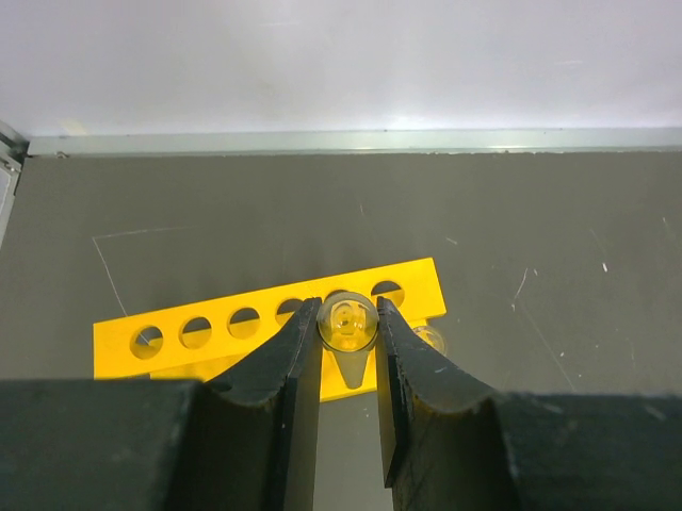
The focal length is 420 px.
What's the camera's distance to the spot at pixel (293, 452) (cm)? About 8.3 centimeters.
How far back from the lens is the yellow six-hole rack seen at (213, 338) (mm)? About 265 millimeters.
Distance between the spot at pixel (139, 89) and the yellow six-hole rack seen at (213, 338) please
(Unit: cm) About 25.5 centimeters.
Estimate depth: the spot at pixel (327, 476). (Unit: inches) About 12.6 inches.
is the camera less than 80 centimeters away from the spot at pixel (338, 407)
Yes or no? Yes.
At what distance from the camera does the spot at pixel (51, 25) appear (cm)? About 31.3 centimeters.
